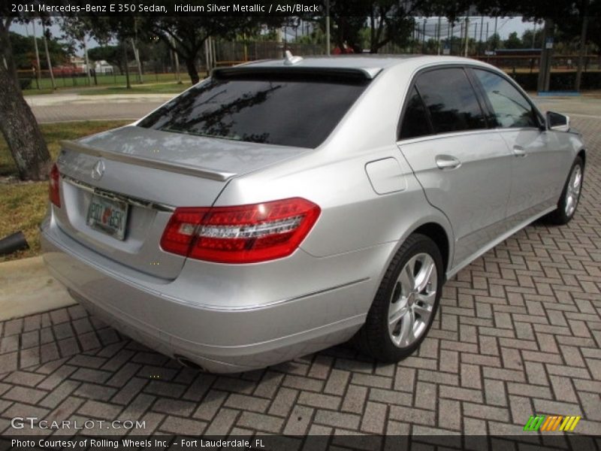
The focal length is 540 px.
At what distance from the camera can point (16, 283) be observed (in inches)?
157

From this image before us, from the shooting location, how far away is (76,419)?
255 cm

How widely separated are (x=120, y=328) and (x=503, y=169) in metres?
2.62

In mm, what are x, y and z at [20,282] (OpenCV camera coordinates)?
(-2070, 420, 3994)

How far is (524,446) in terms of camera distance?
7.72 feet

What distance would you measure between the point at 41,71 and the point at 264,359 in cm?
5677

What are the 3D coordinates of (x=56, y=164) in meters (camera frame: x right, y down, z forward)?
(-1.37, -0.34, 3.03)

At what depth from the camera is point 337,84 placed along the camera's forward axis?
2.93m

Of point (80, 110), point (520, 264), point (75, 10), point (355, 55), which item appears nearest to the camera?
point (355, 55)

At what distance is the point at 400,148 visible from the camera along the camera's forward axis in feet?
9.06

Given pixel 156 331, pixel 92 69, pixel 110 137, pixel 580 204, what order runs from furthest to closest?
pixel 92 69, pixel 580 204, pixel 110 137, pixel 156 331

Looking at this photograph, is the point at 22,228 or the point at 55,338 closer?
the point at 55,338

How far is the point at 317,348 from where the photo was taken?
2496 millimetres

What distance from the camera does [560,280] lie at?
159 inches

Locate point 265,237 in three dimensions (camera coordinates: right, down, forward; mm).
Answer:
(-139, 49, 2148)

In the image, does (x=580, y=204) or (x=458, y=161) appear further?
(x=580, y=204)

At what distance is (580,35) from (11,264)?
29.4 metres

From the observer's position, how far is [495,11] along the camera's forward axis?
2844 centimetres

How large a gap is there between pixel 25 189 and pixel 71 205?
4.03 meters

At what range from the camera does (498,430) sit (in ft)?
8.00

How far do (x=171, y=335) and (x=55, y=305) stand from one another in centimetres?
185

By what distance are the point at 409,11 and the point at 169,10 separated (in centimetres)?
1790

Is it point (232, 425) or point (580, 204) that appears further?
point (580, 204)
